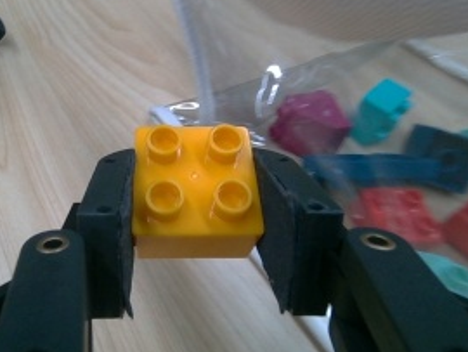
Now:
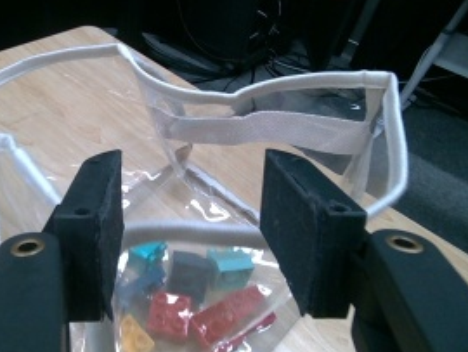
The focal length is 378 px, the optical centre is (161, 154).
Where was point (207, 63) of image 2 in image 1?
hidden
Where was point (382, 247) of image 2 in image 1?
on the gripper
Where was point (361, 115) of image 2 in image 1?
out of view
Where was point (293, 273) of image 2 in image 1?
on the gripper
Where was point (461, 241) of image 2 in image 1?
out of view
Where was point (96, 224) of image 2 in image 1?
on the gripper
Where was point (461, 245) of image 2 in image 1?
out of view
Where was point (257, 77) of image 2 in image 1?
hidden
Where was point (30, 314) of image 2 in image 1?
on the gripper
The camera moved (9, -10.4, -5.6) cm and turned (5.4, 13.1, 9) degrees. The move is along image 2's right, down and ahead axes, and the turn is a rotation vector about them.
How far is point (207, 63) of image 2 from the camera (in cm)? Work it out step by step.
Match in image 1: hidden, so can't triangulate
Depth ≈ 179.4 cm
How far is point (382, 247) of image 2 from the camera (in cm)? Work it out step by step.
Match in image 1: it moves with the camera, so can't triangulate
Depth ≈ 6.5 cm
